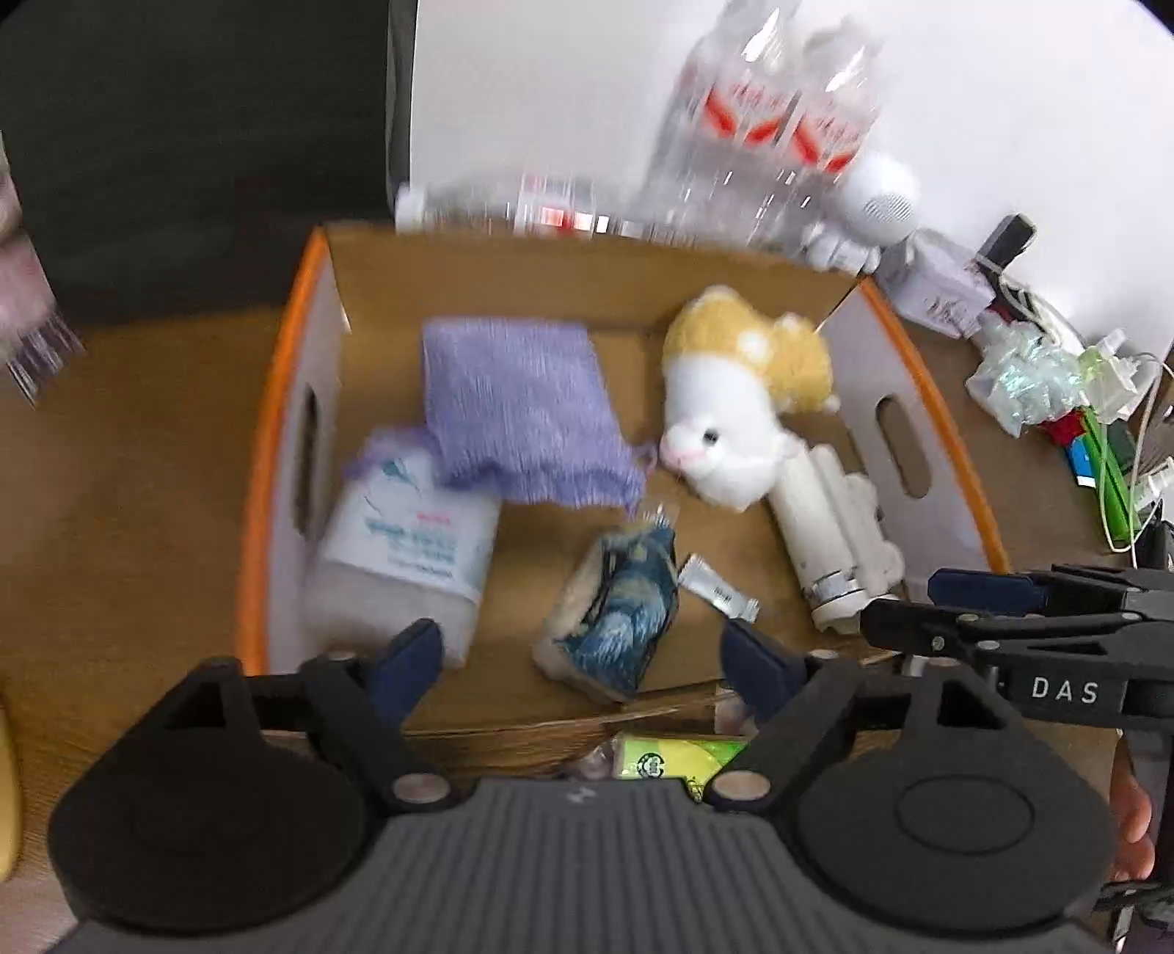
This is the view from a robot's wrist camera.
From the camera's viewpoint, should the plush toy near (741, 412) be moved left or right to close the sideways gap to the white tissue pack near (412, 544)?
Left.
In pixel coordinates, is x of the white tissue pack near (412, 544) minus x of the small silver sachet near (715, 587) positive or negative?
Negative.
